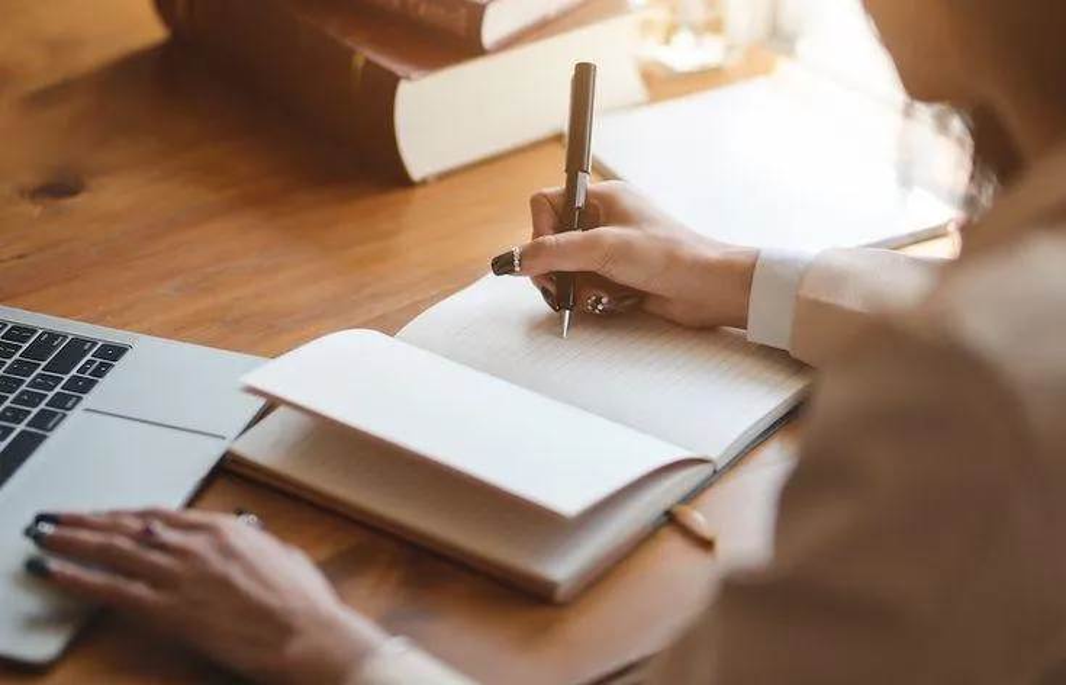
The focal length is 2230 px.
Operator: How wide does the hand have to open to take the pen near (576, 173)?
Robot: Approx. 1.2 cm.
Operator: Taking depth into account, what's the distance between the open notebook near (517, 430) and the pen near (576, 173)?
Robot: Approx. 19.3 cm.
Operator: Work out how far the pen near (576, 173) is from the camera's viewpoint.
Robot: Approx. 115.1 cm.
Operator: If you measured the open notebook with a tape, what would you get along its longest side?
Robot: Approx. 26.0 cm.
